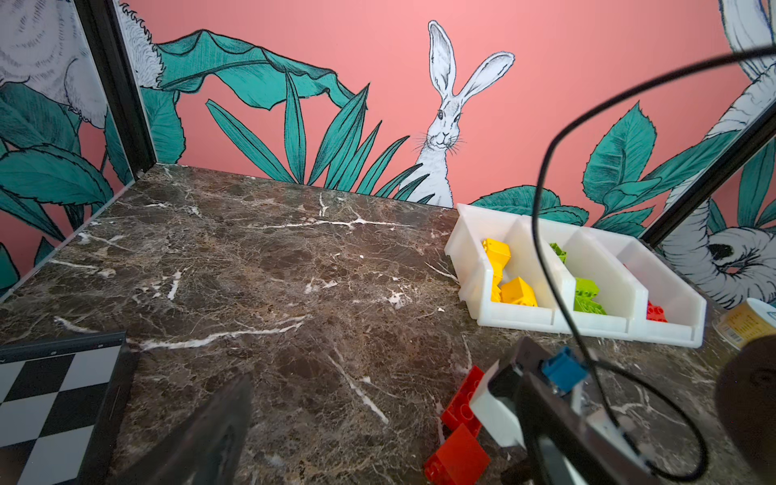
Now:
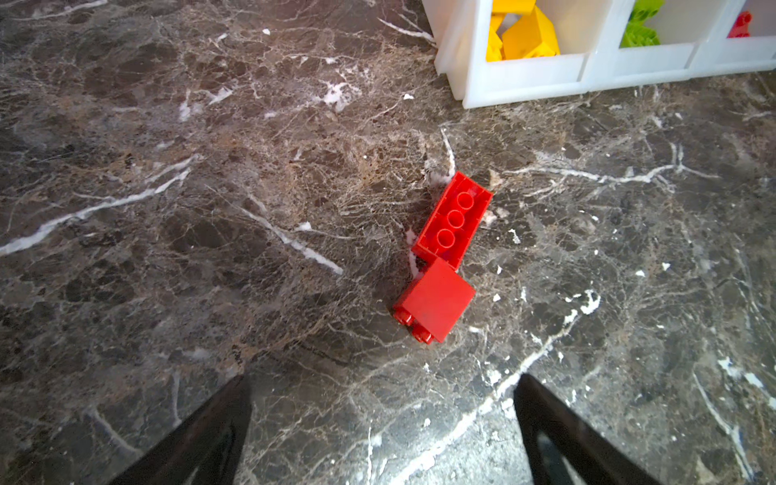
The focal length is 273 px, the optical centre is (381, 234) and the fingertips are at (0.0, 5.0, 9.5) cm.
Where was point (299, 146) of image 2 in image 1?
[370, 324]
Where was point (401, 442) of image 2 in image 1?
out of view
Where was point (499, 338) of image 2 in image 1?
out of view
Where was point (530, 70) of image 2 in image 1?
[519, 311]
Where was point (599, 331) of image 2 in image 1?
out of view
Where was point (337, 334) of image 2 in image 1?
[378, 476]
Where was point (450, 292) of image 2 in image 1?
[471, 454]
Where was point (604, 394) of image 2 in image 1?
out of view
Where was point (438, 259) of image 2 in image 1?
[461, 425]
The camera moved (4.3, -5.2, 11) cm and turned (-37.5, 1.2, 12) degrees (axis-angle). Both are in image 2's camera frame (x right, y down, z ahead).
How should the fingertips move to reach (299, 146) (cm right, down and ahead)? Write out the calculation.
Same point in image 1: (370, 324)
Lens distortion: small
Corrected for the turn = (370, 324) rotated by (37.5, -1.2, -12) degrees = (364, 141)
Disparity in x = 364 - 299 = 65 px
Pixels from centre = 364 - 381 = -17 px
Depth = (focal length * move right - pixels from centre * move ahead) / disparity = (273 * 4.3 - (-17) * 11) / 65 = (1173.9 - (-187)) / 65 = 1360.9 / 65 = 20.9 cm
Right of the camera ~ -6.3 cm
Down from the camera ~ -6.3 cm
Offset = (right, down, depth) - fingertips = (-6.3, -6.3, 20.9) - (0.0, 5.0, 9.5) = (-6.3, -11.3, 11.4) cm
Would closing now pinch that exact spot? no
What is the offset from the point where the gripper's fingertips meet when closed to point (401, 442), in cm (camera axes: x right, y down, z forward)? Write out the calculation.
Same point in image 1: out of view, so can't triangulate
Estimated depth ~ 17.1 cm
Right of the camera ~ 1.3 cm
Down from the camera ~ 12.2 cm
Offset = (right, down, depth) - fingertips = (1.3, 12.2, 17.1) - (0.0, 5.0, 9.5) = (1.3, 7.2, 7.6) cm
Would closing now pinch that exact spot? no
